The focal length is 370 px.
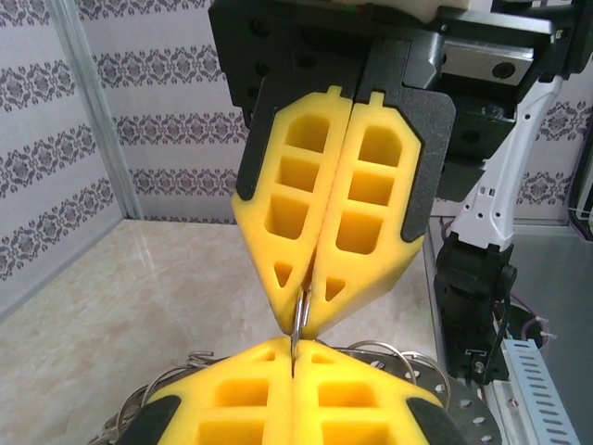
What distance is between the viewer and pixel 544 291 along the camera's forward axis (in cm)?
56.7

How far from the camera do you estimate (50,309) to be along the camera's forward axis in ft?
2.086

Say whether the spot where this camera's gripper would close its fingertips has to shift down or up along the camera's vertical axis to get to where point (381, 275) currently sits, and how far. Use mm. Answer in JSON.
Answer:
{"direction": "up", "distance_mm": 22}

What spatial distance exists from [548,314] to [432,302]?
0.526 ft

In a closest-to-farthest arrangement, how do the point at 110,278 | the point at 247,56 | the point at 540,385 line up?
the point at 247,56, the point at 540,385, the point at 110,278

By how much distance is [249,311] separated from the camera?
0.590 meters

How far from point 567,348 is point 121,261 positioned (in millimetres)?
768

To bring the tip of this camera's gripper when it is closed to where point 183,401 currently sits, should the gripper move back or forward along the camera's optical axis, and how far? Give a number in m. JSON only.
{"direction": "back", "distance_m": 0.030}

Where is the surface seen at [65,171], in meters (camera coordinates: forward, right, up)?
(0.784, -0.489, 0.116)

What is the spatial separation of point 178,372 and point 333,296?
1.554ft

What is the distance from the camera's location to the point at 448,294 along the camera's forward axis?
0.498 metres

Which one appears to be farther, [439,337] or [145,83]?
[145,83]

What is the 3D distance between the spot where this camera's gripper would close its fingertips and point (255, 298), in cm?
53.2

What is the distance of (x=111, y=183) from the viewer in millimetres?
918

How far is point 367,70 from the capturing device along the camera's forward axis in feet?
0.323

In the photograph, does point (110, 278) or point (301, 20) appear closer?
point (301, 20)

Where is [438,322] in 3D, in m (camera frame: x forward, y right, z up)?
(0.533, 0.218, -0.142)

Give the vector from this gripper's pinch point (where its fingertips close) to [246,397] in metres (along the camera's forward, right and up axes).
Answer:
(-0.019, -0.010, -0.001)

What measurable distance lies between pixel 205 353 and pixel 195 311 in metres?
0.098

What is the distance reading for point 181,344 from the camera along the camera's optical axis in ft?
1.774

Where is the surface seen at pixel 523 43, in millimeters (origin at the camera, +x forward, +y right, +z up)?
(105, 68, 53)

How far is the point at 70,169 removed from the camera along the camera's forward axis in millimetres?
800

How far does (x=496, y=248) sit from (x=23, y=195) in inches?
31.82

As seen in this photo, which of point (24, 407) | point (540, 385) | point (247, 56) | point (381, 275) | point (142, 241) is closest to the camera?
point (381, 275)

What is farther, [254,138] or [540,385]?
[540,385]

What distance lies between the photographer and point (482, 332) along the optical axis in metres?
0.492
